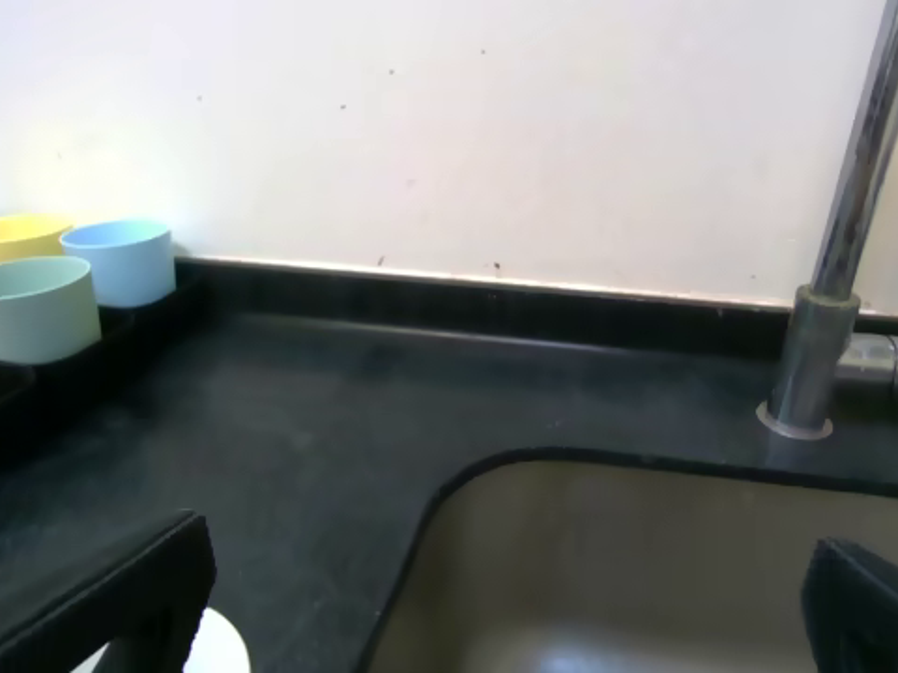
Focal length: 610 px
The distance from the fingertips to the chrome tap seen at (857, 206) is 32.8cm.
